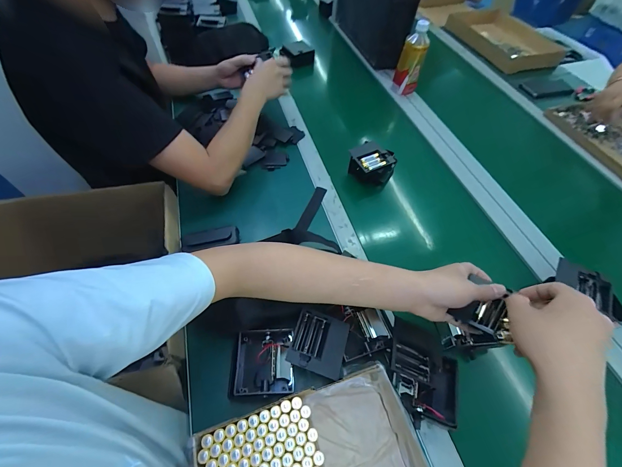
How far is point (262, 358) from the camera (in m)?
0.396
